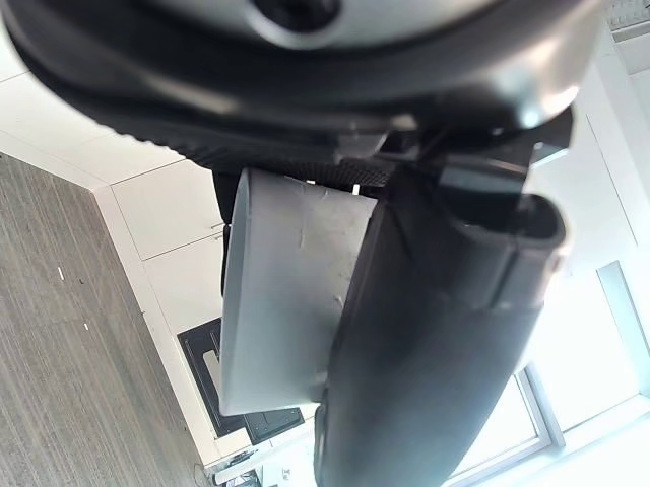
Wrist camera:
Give an estimate of the distance between the spot at pixel <427, 426> and the spot at pixel <322, 231>. [inches] Just the number.
2.3
From where this photo was taken, how far away is the spot at pixel <322, 231>? [inches] Just the number.
3.8
Distance between the spot at pixel <316, 301> and the spot at pixel <417, 424> please
[inches] Just the number.
1.6
Find the distance between the spot at pixel <417, 424> and the camera. [inches] Just the number.
2.6
The spot at pixel <427, 426> or the spot at pixel <242, 343>, farther from camera?
spot at pixel <242, 343>
